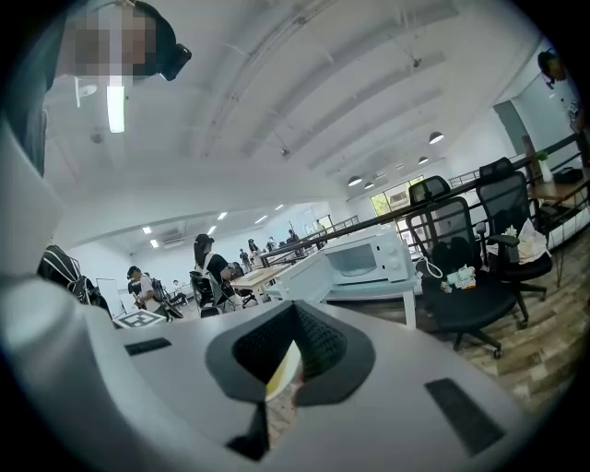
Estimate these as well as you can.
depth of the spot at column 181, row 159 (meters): 2.18
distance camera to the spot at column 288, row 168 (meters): 4.44
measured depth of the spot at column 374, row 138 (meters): 3.95
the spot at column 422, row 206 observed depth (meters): 0.86
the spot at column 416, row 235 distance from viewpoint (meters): 0.87
